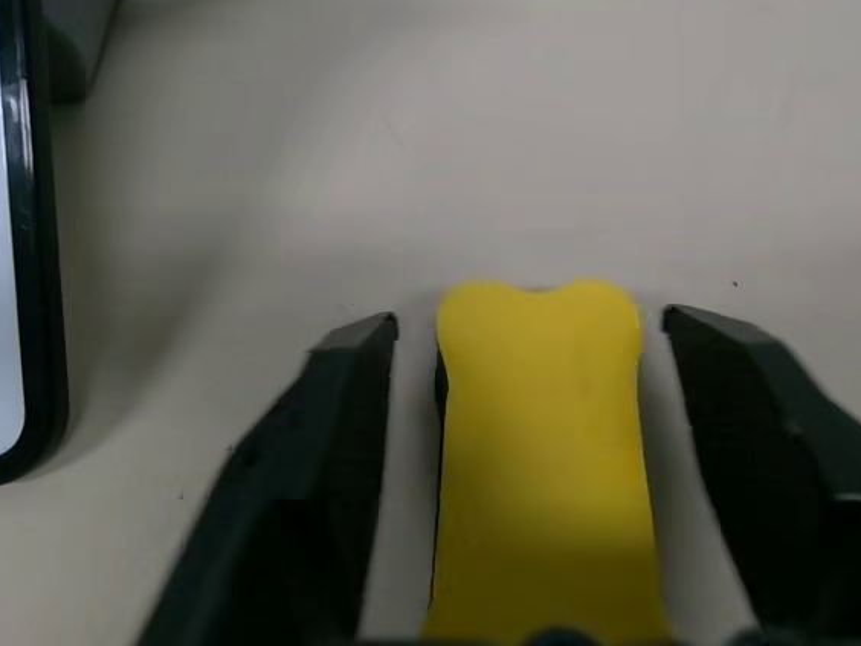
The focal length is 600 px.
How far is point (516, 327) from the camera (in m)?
0.10
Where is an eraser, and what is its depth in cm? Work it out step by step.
Location: (541, 449)
Endpoints: (441, 463), (644, 463)
Span in pixels = 644 − 441 = 203 px
Physical span ≈ 3.0 cm
Depth = focal length × physical span / span in pixels = 600 × 3.0 / 203 = 8.9 cm
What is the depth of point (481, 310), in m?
0.10
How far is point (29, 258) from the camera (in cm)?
8.9
